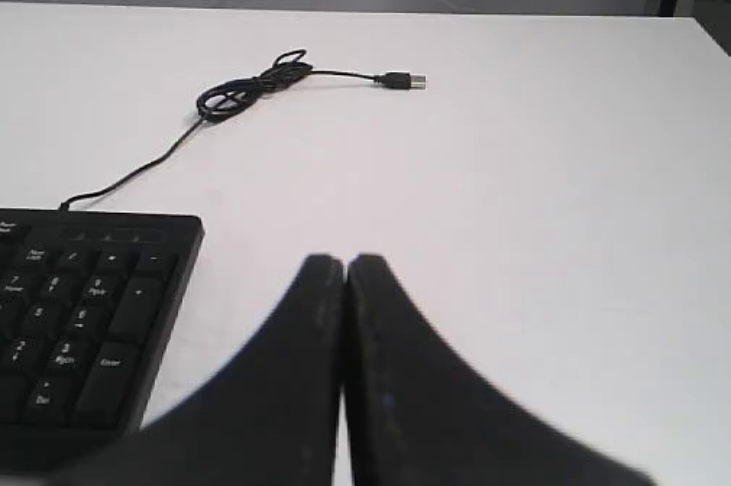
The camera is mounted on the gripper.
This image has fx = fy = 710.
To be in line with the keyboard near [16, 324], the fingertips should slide 13.4 cm to the left.
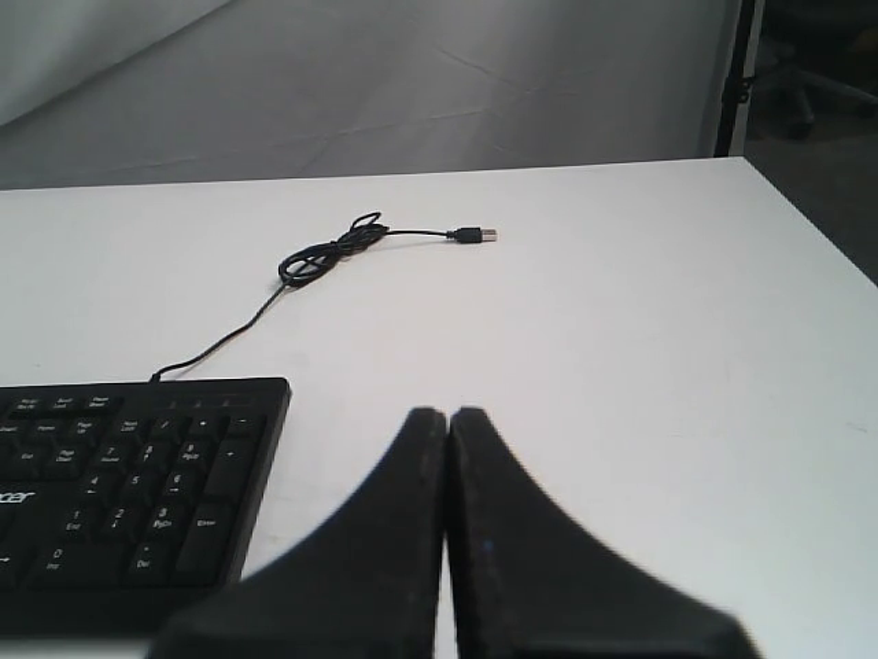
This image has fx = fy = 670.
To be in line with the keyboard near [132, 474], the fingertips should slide 13.8 cm to the left.
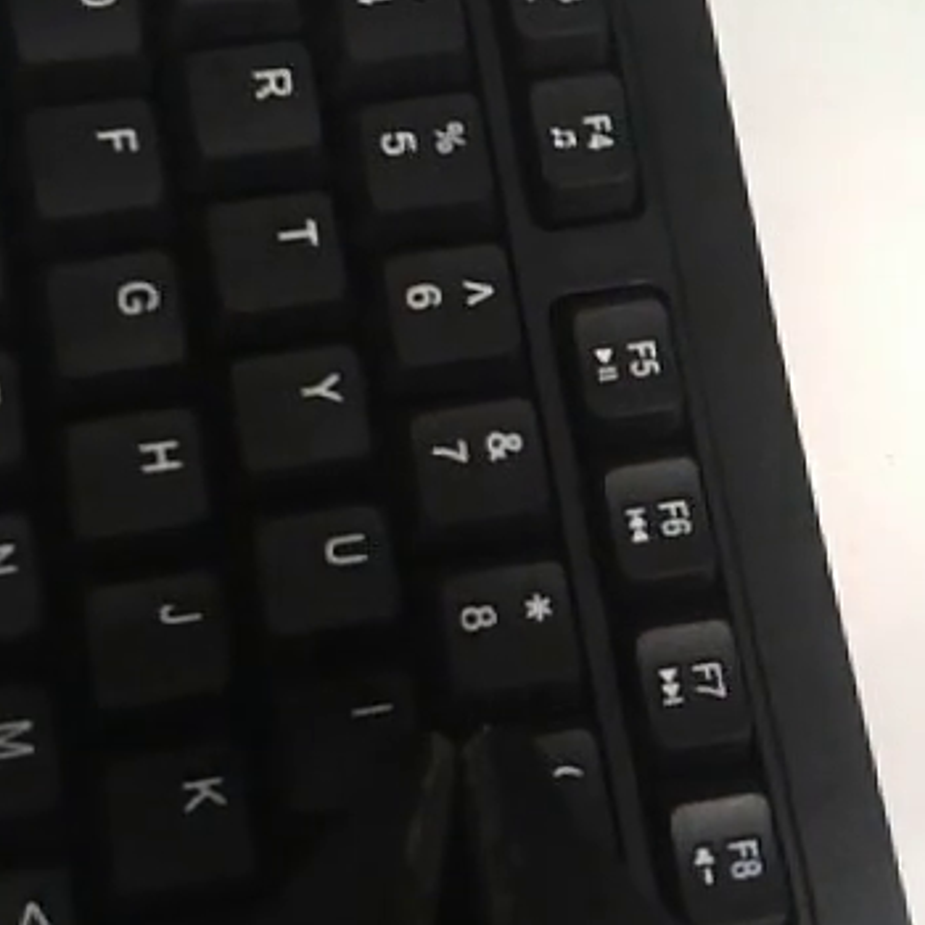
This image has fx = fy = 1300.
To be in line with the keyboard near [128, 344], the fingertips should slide 3.6 cm to the left.
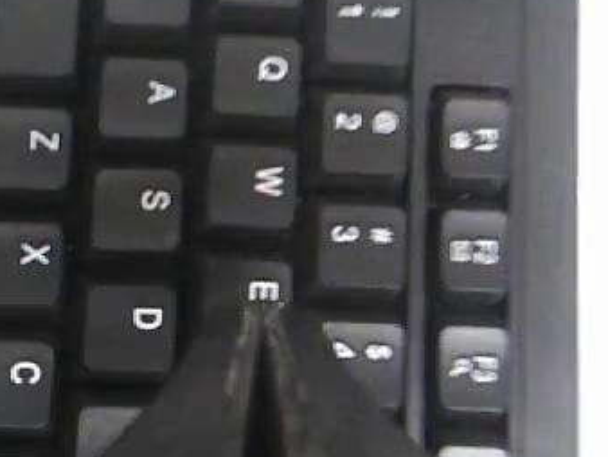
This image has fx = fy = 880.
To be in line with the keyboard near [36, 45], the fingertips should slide 3.7 cm to the left.
